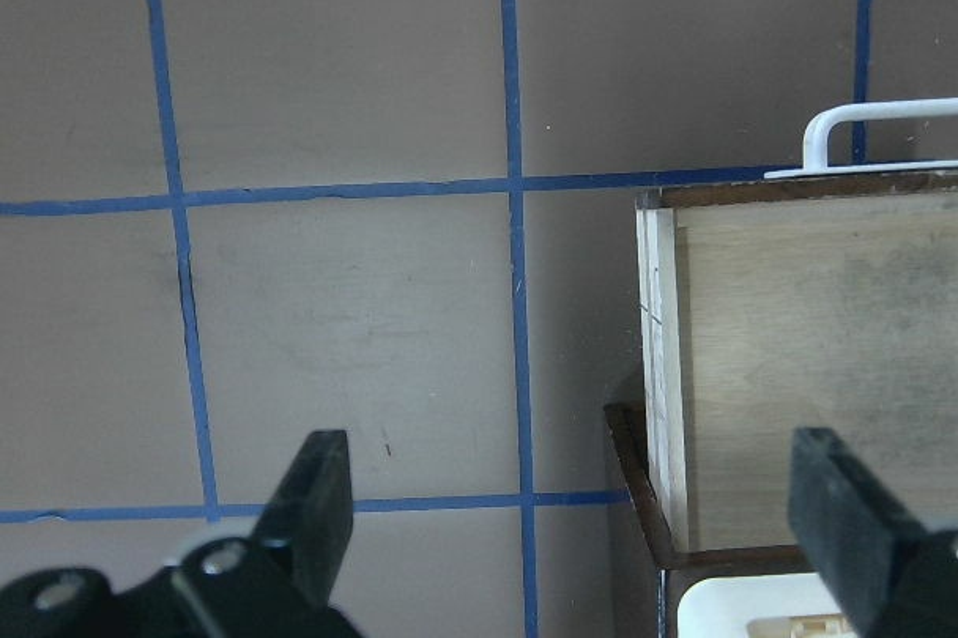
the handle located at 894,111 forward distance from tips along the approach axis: 0.223m
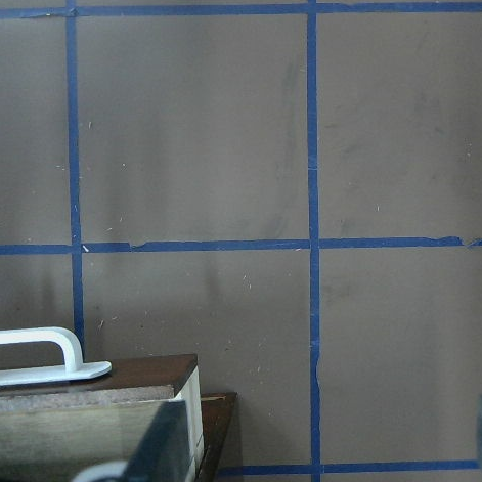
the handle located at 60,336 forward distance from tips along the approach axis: 0.206m
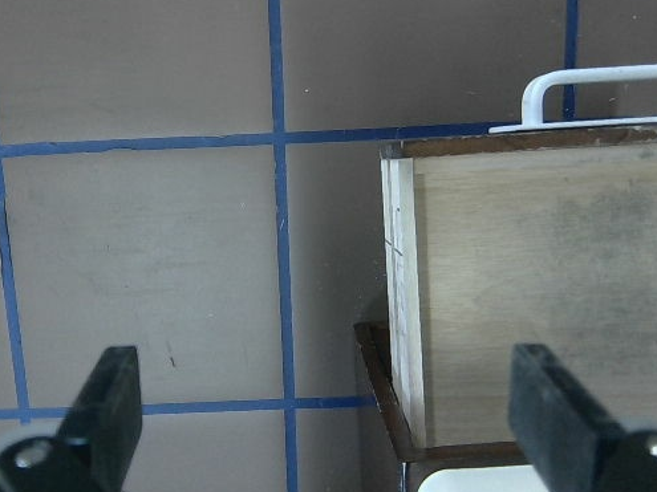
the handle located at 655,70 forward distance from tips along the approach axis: 0.223m
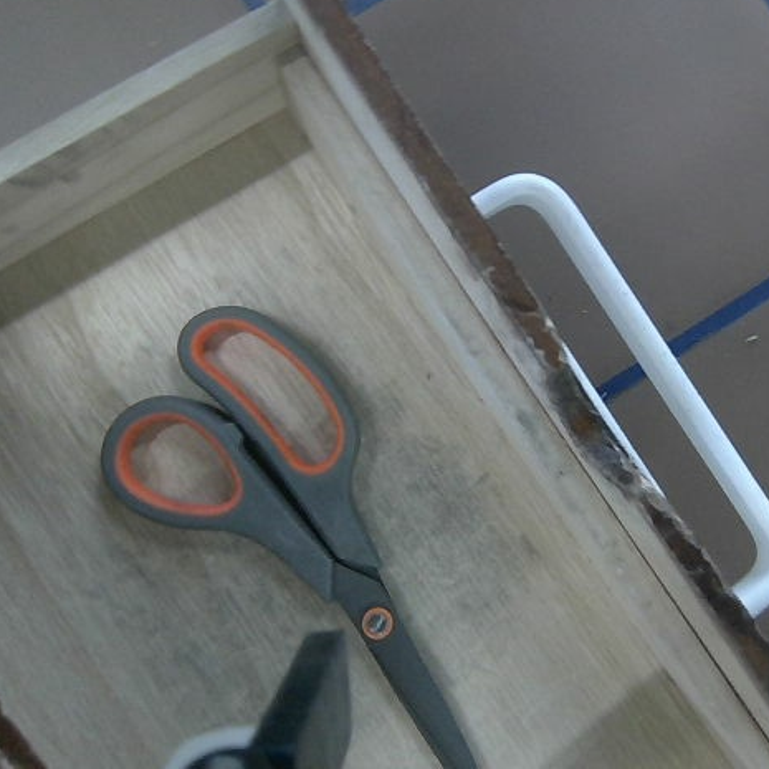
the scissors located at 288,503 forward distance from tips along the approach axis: 0.099m
